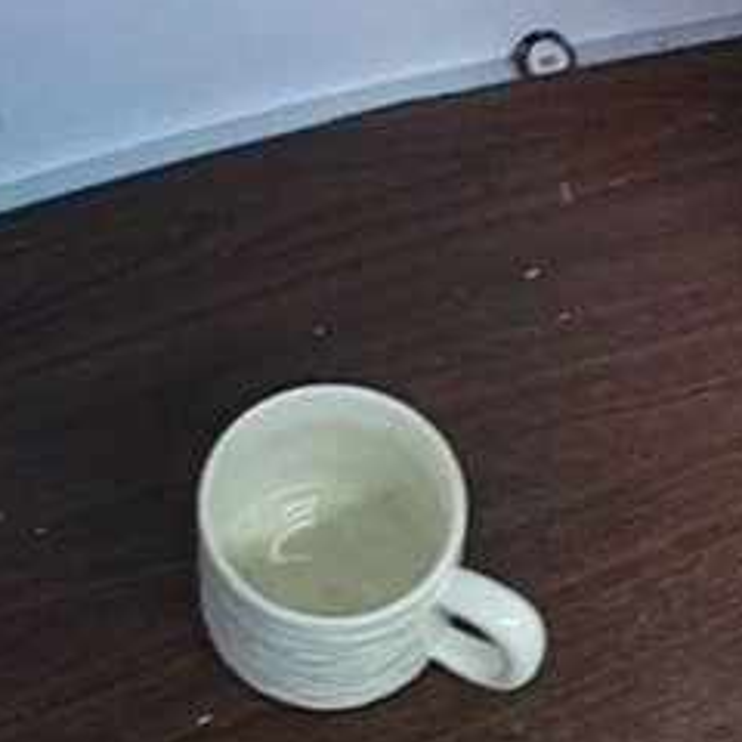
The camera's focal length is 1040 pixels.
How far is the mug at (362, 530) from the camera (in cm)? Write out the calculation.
Physical size ≈ 11.9 cm
Edge pixels: (345, 384), (382, 700)
Apparent size = √((382 - 345)² + (700 - 384)²) = 318 px
Depth = focal length · physical size / apparent size = 1040 · 11.9 / 318 = 38.9 cm
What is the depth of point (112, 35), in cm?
50.9
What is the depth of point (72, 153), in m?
0.56
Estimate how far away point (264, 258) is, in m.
0.51
